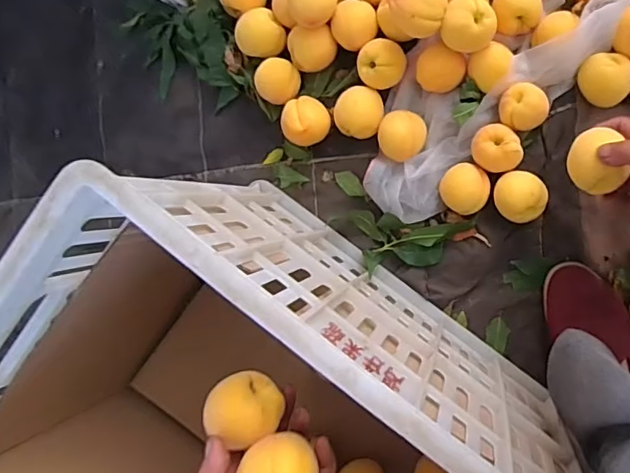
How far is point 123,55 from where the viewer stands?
71.0 centimetres

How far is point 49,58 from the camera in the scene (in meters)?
0.75

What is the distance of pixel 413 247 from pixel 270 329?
11.96 inches

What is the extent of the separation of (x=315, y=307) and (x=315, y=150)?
0.28 metres

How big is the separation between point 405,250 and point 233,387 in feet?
0.88

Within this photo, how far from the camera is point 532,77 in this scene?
51.7 cm

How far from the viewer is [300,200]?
654 millimetres

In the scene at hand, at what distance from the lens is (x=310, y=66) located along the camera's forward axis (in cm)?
60.3

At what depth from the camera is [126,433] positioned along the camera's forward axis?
677mm

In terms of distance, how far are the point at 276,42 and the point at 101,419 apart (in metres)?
0.49

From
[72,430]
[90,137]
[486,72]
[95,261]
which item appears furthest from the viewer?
[90,137]

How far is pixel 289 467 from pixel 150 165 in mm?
454

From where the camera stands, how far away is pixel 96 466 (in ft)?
2.13

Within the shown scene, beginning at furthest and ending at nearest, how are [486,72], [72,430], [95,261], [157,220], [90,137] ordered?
[90,137] > [72,430] > [486,72] > [95,261] > [157,220]

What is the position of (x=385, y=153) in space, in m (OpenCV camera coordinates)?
(0.088, -0.101, 0.581)

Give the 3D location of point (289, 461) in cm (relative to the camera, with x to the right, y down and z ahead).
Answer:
(-1.3, 16.2, 39.1)

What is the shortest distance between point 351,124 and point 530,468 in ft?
1.29

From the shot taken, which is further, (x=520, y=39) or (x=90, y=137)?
(x=90, y=137)

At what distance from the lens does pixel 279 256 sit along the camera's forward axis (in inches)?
19.53

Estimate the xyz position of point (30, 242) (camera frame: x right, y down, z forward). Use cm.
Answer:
(-19.6, 0.1, 40.4)

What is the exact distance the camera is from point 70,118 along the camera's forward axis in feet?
2.45

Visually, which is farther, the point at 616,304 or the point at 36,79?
the point at 36,79

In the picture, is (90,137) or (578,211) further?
(90,137)
